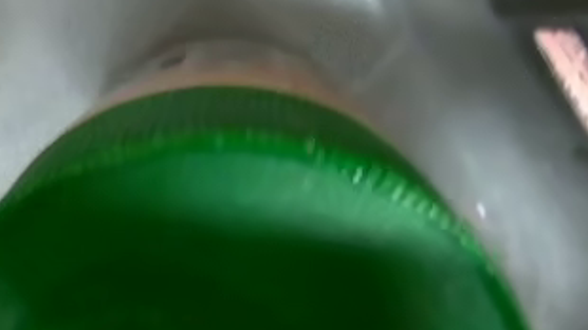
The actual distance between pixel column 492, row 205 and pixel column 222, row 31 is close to 3 inches.
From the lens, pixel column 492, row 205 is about 6 inches away.
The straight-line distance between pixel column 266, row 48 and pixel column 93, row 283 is 3 inches.
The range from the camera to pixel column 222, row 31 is 5 inches.
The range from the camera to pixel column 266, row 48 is 5 inches.
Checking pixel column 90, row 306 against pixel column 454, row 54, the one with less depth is pixel column 90, row 306.
